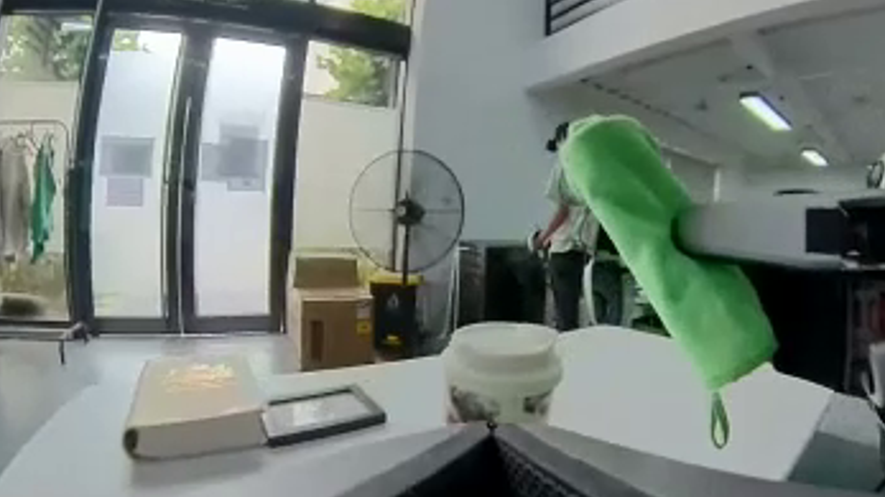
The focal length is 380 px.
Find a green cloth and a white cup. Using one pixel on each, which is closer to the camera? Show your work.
Green cloth: at (615, 164), depth ≈ 18.9 cm
White cup: at (501, 368), depth ≈ 24.1 cm
Compare the depths: 18.9 < 24.1
Answer: green cloth
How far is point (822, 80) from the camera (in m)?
2.88
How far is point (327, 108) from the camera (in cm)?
296.9
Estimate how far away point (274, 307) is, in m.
2.82
